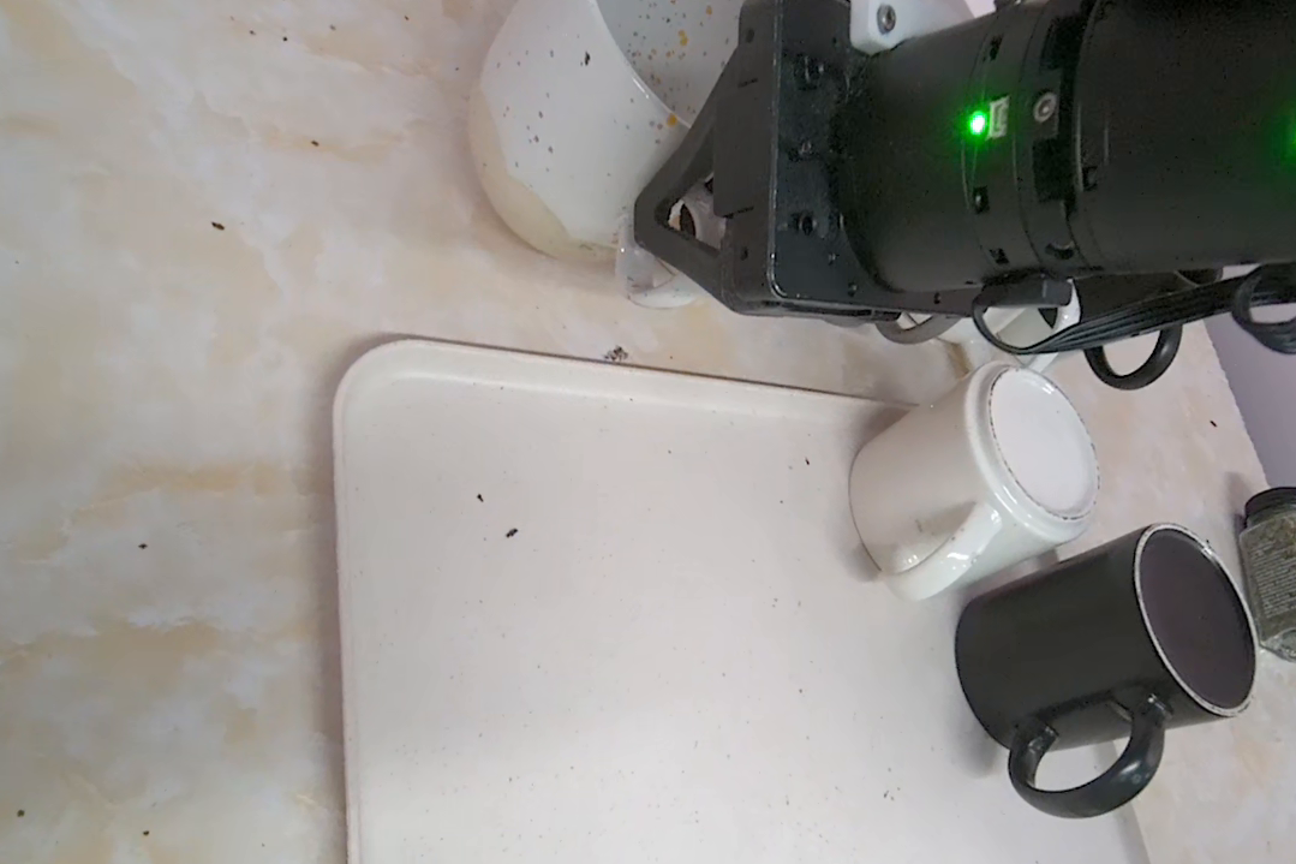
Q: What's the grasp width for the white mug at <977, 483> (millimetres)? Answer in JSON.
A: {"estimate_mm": 75}
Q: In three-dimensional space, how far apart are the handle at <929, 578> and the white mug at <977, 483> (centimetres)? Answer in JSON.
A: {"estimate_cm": 4.2}
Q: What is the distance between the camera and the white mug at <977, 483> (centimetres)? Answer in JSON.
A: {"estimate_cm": 33.8}
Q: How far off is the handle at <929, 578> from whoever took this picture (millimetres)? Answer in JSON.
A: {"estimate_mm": 345}
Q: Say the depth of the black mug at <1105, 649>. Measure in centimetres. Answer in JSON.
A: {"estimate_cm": 33.8}
